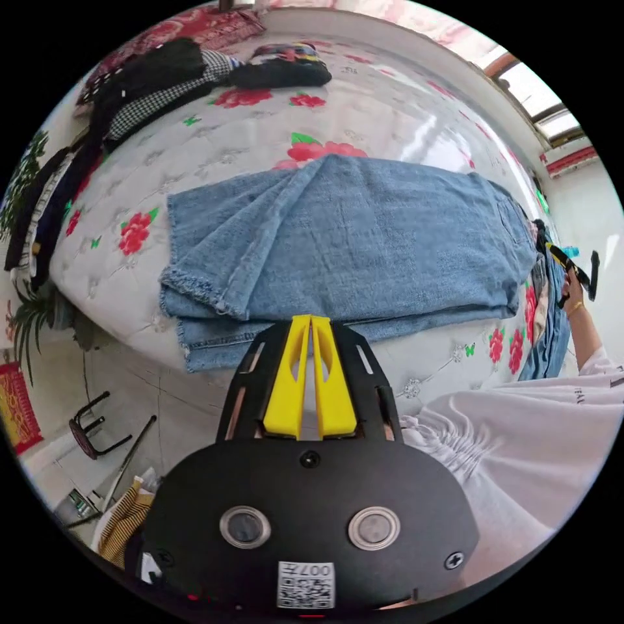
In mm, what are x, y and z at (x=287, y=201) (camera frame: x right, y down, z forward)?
(-36, -163, 227)

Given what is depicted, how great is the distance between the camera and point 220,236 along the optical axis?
0.733 feet

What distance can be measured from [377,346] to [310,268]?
15.2 centimetres

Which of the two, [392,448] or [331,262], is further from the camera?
[331,262]

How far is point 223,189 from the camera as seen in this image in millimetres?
233

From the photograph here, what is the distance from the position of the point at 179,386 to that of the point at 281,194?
51.65 inches

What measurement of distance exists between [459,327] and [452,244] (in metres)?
0.16

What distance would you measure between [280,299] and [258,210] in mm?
133

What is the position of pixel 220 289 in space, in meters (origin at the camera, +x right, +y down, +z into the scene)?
(-0.119, -0.035, 0.215)

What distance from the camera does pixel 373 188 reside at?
10.08 inches

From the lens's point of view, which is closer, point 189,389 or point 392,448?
point 392,448

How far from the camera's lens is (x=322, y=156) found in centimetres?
25.2

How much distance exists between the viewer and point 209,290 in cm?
21.1

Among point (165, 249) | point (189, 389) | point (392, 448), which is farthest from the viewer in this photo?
point (189, 389)

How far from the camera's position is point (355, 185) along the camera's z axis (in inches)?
9.94

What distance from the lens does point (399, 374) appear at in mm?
271

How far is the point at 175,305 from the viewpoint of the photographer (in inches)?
8.14

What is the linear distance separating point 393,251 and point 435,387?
10.18 inches

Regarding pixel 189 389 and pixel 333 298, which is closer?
pixel 333 298

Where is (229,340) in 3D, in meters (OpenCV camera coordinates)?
(-0.113, 0.032, 0.230)

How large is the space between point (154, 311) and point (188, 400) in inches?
44.64

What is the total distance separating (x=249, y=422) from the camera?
0.06 m

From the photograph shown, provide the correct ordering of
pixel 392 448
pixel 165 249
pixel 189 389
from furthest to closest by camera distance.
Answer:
1. pixel 189 389
2. pixel 165 249
3. pixel 392 448
